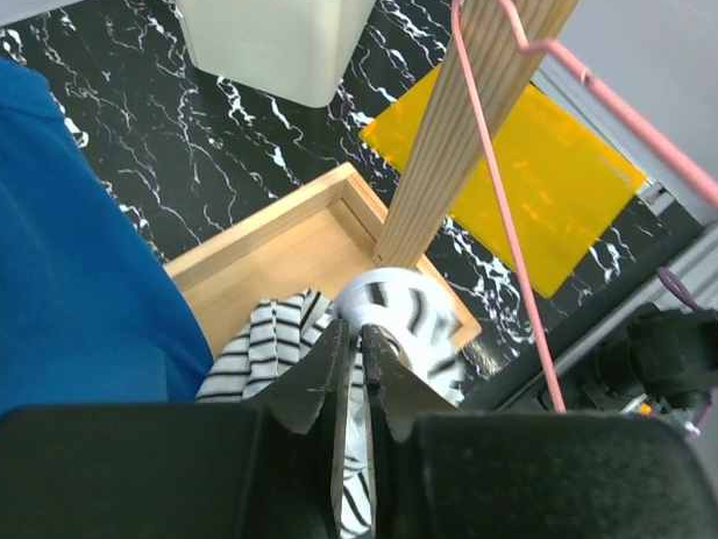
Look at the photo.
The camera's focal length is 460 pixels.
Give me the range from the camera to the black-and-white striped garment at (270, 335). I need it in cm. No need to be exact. 43 cm
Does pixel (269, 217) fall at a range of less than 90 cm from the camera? yep
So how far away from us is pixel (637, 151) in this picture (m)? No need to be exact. 0.64 m
